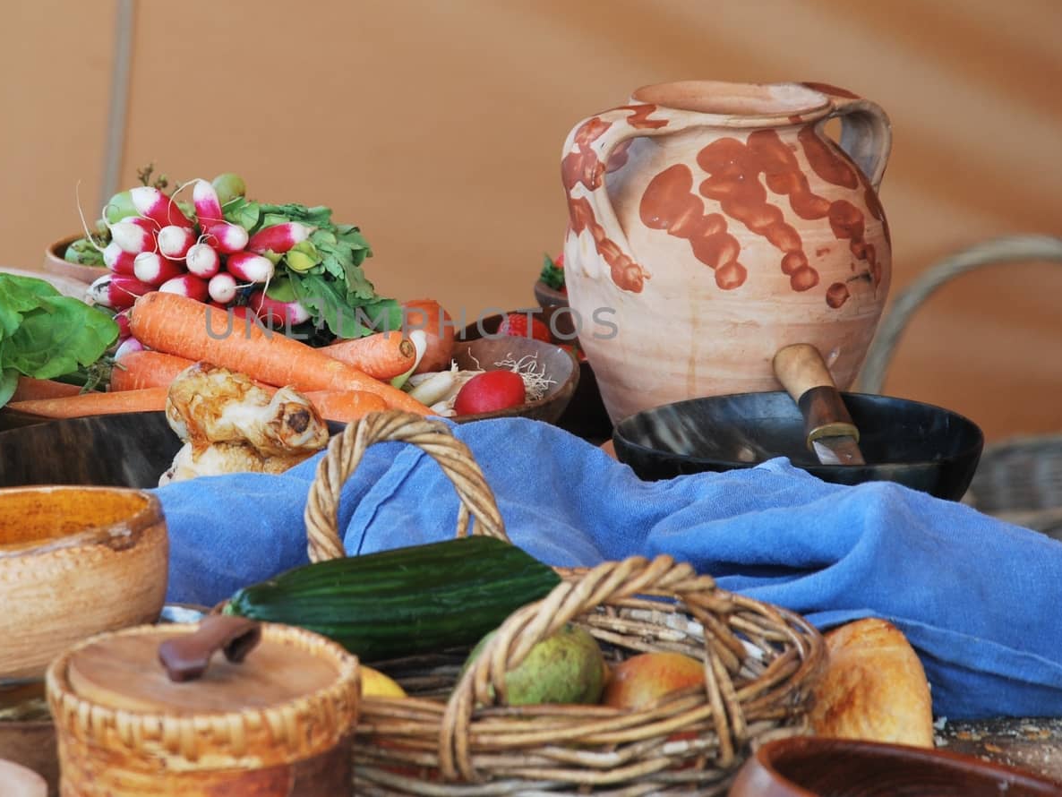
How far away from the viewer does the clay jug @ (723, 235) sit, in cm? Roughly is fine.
133
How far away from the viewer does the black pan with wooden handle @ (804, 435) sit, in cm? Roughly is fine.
132
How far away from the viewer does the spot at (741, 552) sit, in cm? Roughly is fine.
107
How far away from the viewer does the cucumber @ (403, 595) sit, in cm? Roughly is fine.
94
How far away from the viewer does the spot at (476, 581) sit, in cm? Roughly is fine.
94
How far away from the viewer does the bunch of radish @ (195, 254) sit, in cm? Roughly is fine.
151
